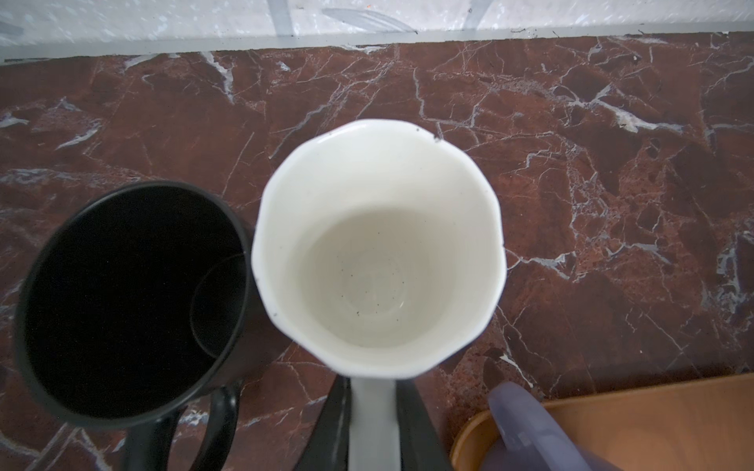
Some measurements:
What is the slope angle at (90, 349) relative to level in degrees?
~90 deg
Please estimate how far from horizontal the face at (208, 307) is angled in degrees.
~3 deg
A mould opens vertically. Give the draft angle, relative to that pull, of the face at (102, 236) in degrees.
~9 deg
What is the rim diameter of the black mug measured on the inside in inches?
~3.0in
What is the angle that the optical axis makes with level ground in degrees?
~72 deg
